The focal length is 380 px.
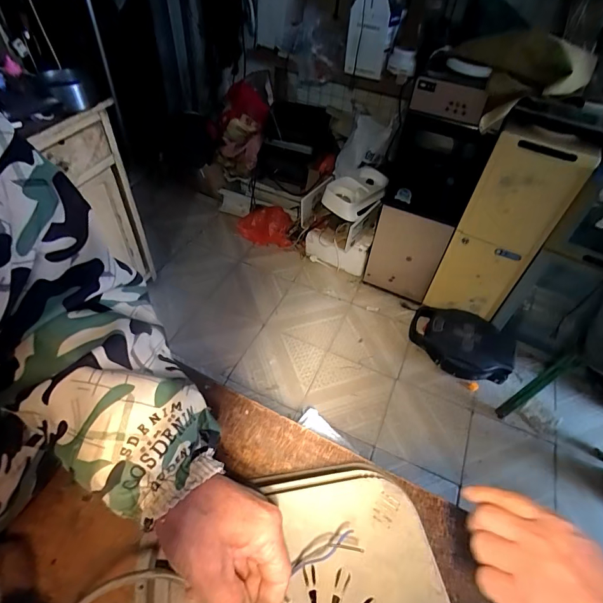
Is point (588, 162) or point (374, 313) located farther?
point (374, 313)

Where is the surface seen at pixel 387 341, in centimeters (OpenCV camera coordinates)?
(34.8, 16.3, 155.8)

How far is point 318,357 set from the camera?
4.923 ft

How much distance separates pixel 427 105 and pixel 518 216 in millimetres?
481

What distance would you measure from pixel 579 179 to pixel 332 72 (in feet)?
2.64

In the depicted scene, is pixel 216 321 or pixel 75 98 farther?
pixel 216 321

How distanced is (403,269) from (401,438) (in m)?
0.65

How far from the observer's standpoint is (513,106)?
3.158 ft

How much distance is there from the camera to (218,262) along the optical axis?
1787 millimetres

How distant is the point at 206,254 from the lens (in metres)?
1.81

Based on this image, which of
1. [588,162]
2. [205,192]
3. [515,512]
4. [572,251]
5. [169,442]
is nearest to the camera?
[169,442]

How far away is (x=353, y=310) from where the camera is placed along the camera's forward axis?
163.4cm

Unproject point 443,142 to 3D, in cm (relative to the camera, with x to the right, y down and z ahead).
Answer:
(41.2, -46.0, 111.3)

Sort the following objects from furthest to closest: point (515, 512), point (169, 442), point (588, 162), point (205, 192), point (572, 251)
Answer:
point (205, 192), point (572, 251), point (588, 162), point (515, 512), point (169, 442)

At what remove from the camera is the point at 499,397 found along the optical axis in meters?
1.46

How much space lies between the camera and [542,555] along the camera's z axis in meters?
0.28

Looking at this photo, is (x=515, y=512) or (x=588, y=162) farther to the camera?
(x=588, y=162)

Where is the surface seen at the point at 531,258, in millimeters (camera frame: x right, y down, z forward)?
(780, -147, 1304)

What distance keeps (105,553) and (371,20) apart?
119.2 cm

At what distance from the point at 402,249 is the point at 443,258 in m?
0.16

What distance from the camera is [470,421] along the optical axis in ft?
4.50

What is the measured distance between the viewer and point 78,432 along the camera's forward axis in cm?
27.7

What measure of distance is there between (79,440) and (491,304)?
1.50m
